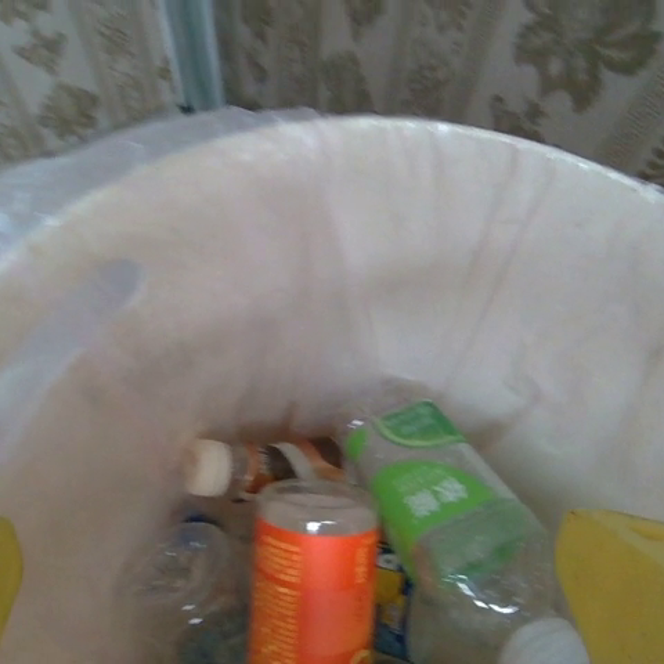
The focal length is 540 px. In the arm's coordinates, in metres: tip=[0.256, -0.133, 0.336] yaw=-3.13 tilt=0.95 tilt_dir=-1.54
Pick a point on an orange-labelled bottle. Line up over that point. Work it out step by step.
Orange-labelled bottle: at (311, 581)
Spot straight below the gripper: (295, 596)
Gap right in the picture ≈ 0.007 m
Gap up in the picture ≈ 0.005 m
Picture right, in the arm's axes = (cos(yaw), sin(yaw)) = (cos(-3.13), sin(-3.13)) = (-1.000, -0.012)
Picture up, in the arm's axes = (-sin(yaw), cos(yaw)) = (0.012, -1.000)
Move = gap right · picture right + gap up · picture up = 0.007 · (-1.000, -0.012) + 0.005 · (0.012, -1.000) = (-0.007, -0.005) m
Target = tip + move = (0.256, -0.133) + (-0.007, -0.005) = (0.249, -0.138) m
Distance to move = √((-0.007)² + (-0.005)²) = 0.009 m
Lined up to begin with (within 0.02 m)? 0.009 < 0.02, so yes
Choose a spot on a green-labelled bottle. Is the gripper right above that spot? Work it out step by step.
Green-labelled bottle: at (443, 512)
Spot straight below the gripper: (295, 596)
Gap right in the picture ≈ 0.066 m
Gap up in the picture ≈ 0.032 m
Picture right, in the arm's axes = (cos(yaw), sin(yaw)) = (cos(-3.13), sin(-3.13)) = (-1.000, -0.012)
Picture up, in the arm's axes = (-sin(yaw), cos(yaw)) = (0.012, -1.000)
Move = gap right · picture right + gap up · picture up = 0.066 · (-1.000, -0.012) + 0.032 · (0.012, -1.000) = (-0.066, -0.033) m
Target = tip + move = (0.256, -0.133) + (-0.066, -0.033) = (0.190, -0.166) m
Distance to move = √((-0.066)² + (-0.033)²) = 0.074 m
Lined up (within 0.02 m)? 0.074 ≥ 0.02, so no
